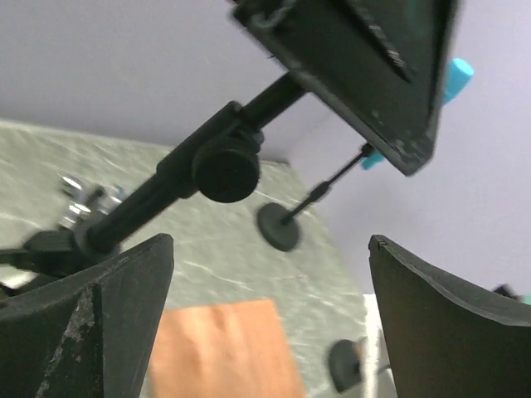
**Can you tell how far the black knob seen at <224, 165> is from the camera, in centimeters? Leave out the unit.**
11.8

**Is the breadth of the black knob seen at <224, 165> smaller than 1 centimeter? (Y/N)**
N.

